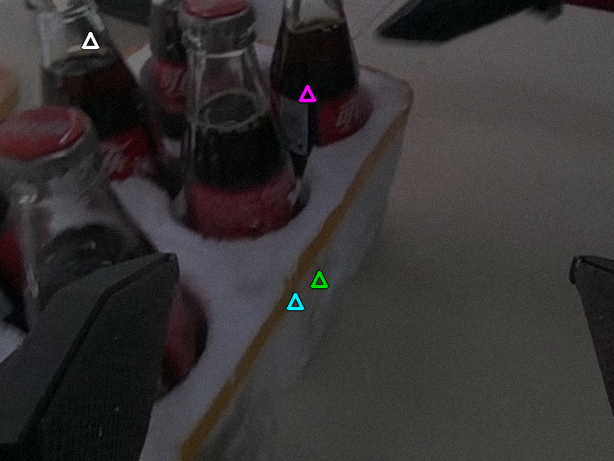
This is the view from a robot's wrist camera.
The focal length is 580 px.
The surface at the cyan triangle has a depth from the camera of 0.248 metres.
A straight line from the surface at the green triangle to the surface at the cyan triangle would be 0.027 metres long.
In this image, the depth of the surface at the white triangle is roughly 0.260 metres.
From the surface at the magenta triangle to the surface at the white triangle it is 0.101 metres.
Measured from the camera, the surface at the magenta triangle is 0.285 metres away.
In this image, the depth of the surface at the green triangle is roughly 0.272 metres.
